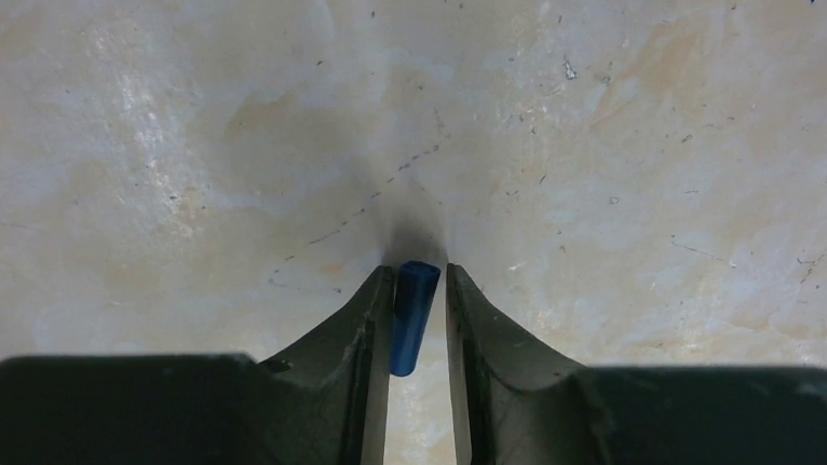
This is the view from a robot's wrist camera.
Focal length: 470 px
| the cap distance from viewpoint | 15.2 centimetres |
